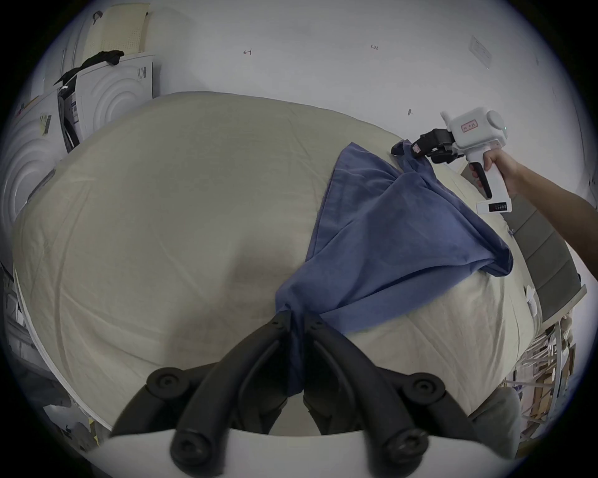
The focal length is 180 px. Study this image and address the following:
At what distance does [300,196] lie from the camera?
8.25 inches

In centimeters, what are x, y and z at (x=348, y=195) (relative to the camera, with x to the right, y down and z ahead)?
(6.6, -5.9, 22.4)

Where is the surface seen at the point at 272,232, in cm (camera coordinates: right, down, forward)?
(-2.6, -0.7, 16.9)

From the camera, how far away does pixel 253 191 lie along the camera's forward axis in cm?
19.6

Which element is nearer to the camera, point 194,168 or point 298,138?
point 194,168

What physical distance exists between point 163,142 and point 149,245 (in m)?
0.252

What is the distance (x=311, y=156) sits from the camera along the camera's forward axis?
28.4 centimetres

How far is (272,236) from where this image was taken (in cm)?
16.6

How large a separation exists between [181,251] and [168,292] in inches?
1.48

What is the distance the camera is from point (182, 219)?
0.150m

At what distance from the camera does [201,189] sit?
179mm

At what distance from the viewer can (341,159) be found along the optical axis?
29.5 cm

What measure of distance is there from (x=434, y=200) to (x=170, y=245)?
0.408 meters

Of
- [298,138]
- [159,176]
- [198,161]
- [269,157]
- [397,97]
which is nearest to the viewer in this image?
[159,176]

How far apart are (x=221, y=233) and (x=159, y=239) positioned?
0.063 meters

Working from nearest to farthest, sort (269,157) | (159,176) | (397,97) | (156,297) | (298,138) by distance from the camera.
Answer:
(156,297) → (159,176) → (269,157) → (298,138) → (397,97)

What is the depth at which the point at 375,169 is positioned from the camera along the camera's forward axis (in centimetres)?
28.4

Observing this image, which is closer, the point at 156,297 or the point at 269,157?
the point at 156,297

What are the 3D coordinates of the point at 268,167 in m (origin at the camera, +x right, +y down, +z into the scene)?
(-0.043, -0.101, 0.232)

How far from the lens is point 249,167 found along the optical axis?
224 millimetres

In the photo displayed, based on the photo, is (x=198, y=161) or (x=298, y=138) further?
(x=298, y=138)

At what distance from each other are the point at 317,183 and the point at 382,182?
0.119 m

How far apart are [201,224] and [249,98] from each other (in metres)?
0.786
